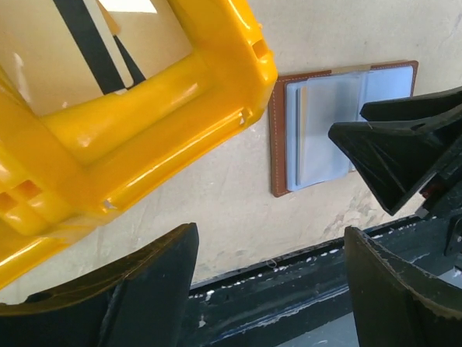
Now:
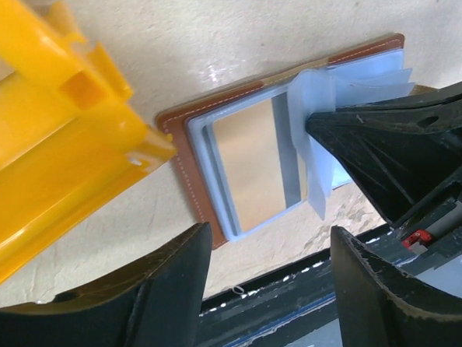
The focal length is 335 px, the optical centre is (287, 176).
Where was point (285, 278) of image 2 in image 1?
[308, 260]
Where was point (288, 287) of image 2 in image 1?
[310, 269]
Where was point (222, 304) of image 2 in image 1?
[259, 274]
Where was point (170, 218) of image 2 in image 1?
[235, 184]
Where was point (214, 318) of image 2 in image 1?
[252, 287]
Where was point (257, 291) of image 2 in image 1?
[286, 267]
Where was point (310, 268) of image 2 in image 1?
[328, 253]
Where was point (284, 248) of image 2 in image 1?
[309, 230]
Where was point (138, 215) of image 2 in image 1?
[215, 177]
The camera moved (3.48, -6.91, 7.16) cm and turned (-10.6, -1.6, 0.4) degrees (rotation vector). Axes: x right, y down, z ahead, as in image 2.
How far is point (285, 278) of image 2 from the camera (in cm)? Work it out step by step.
Match in image 1: (308, 260)
Lens distortion: small
Corrected for the turn = (308, 260) rotated by (10.6, 1.6, -0.4) degrees = (317, 196)
Shift in y = 196 − 278 = -82 px
Pixels from centre = 196 − 176 = 20 px
Depth = (focal length × move down − pixels from centre × move ahead) / shift = (335 × (-6.91) − 20 × 7.16) / (-82) = (-2314.85 − 143.2) / (-82) = -2458.05 / (-82) = 30.0 cm
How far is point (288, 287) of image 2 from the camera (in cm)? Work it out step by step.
Match in image 1: (310, 269)
Lens distortion: small
Corrected for the turn = (310, 269) rotated by (10.6, 1.6, -0.4) degrees = (319, 205)
Shift in y = 205 − 287 = -82 px
Pixels from centre = 205 − 176 = 29 px
Depth = (focal length × move down − pixels from centre × move ahead) / shift = (335 × (-6.91) − 29 × 7.16) / (-82) = (-2314.85 − 207.64) / (-82) = -2522.49 / (-82) = 30.8 cm
